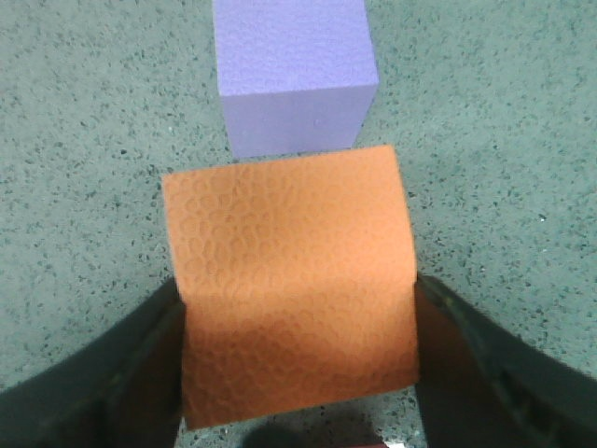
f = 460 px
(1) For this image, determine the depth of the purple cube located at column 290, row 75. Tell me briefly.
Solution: Its depth is about 17.8cm.
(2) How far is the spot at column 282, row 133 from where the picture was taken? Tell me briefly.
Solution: I'd estimate 20.4cm.
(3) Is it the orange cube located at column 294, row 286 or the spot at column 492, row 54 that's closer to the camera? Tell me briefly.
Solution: The nearer one is the orange cube located at column 294, row 286.
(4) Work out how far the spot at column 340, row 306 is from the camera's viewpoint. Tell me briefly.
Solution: About 10.6cm from the camera.
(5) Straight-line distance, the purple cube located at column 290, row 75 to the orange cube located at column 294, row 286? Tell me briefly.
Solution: It's about 10.0cm.
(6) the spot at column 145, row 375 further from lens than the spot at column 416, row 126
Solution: No
